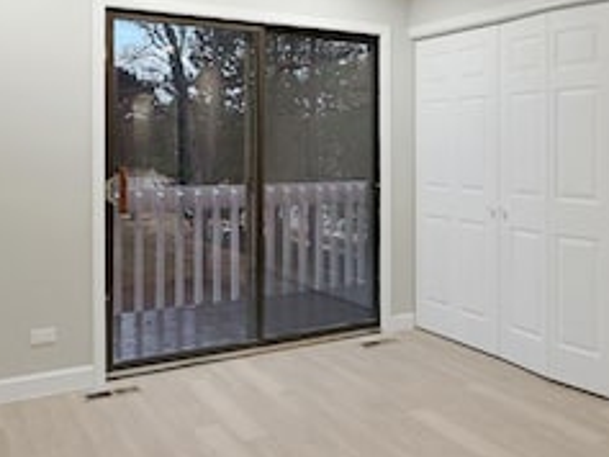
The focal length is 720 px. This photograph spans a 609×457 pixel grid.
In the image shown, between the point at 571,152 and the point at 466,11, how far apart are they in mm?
1313

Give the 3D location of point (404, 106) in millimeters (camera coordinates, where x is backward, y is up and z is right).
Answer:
(-5104, 896, 748)

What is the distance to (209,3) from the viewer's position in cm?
447

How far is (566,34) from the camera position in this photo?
372cm

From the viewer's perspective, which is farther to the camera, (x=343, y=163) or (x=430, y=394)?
(x=343, y=163)

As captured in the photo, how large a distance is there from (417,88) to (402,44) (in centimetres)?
34

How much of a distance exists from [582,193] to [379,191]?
5.64 feet

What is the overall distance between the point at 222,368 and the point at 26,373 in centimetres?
102

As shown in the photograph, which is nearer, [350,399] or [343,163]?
[350,399]

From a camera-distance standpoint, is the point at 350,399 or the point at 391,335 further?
the point at 391,335

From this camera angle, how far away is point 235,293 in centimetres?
518

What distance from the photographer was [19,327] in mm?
4246

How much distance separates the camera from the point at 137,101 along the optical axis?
14.8 ft

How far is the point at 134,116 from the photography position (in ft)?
14.8

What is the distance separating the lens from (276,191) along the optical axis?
4970mm

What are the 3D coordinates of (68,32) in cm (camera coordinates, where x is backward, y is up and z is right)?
(-420, 111, -127)

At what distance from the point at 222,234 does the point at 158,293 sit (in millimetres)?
549

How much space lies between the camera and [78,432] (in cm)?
375

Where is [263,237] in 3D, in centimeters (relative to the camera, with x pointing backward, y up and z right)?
(-487, -4, -23)

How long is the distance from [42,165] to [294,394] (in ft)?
6.06

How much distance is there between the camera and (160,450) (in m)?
3.47
